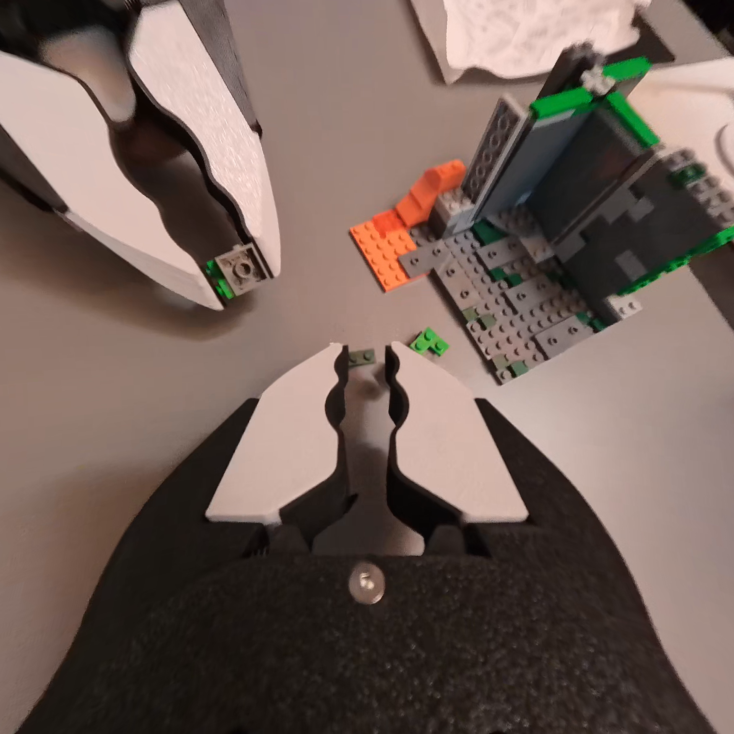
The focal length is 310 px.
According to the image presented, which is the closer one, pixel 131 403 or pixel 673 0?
pixel 131 403

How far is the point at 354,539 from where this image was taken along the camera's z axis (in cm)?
14.7

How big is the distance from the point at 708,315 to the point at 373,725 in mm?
293

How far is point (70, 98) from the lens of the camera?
0.321ft

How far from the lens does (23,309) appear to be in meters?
0.16

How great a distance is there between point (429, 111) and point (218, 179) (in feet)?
0.65

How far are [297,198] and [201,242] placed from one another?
0.217ft

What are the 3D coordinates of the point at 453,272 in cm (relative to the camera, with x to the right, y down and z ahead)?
(5.2, -5.7, 18.7)

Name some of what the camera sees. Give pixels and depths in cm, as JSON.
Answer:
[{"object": "orange corner plate", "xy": [381, 258], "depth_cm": 18.9}, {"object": "dark green plate", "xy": [361, 356], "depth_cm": 17.0}, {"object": "white paper bag", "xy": [516, 36], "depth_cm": 25.8}, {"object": "grey brick", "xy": [240, 272], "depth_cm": 13.0}]

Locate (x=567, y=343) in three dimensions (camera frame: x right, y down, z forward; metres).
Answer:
(0.117, -0.014, 0.181)

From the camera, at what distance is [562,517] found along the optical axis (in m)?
0.06

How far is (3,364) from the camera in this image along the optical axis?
0.15 metres

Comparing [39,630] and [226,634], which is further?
[39,630]

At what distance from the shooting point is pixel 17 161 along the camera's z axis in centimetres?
9.5

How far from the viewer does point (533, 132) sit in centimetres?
14.3

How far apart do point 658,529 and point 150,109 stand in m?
0.30

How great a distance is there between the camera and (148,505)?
0.07 meters

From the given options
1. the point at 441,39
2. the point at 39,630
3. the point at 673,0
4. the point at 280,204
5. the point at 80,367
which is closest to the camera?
the point at 39,630
